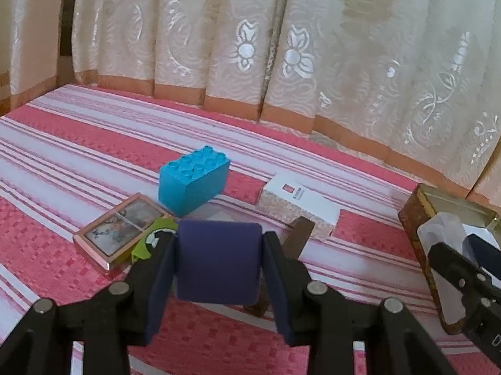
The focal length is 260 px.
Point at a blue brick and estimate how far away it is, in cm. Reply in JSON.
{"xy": [193, 178], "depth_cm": 21.5}
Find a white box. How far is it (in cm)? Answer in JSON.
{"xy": [286, 200], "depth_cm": 23.2}
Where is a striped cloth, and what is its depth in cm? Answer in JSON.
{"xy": [222, 359], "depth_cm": 13.1}
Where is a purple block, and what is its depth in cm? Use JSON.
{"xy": [219, 255], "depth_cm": 11.1}
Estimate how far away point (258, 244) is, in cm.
11.0
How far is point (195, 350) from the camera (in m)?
0.133
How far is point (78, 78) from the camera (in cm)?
46.1
